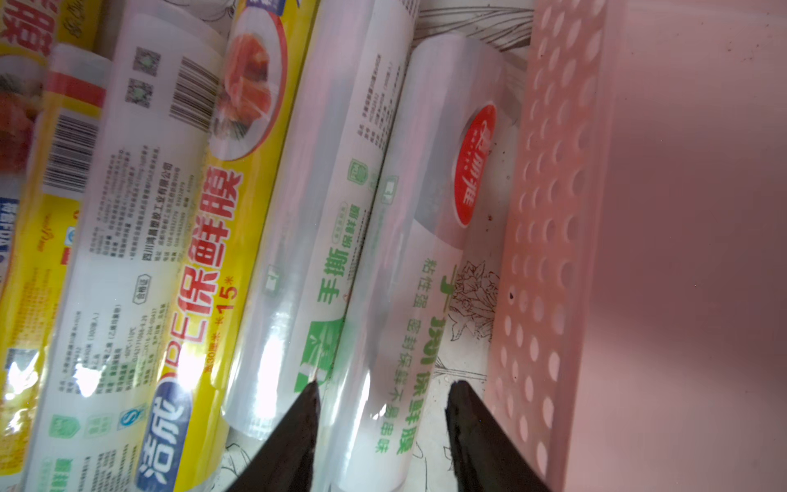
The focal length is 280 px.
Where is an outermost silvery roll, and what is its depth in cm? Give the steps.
Location: (362, 36)
Opposite edges: (271, 203), (366, 226)
Size in pixels = √((366 - 271)² + (226 - 203)²) = 98 px
Actual size ≈ 4.4 cm
Distance from the camera = focal length × actual size / size in pixels = 280 × 4.4 / 98 = 12.6 cm
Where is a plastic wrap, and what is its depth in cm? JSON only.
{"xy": [132, 228], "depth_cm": 12.7}
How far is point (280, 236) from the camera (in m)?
0.121
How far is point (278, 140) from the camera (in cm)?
13.4
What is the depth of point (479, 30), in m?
0.165
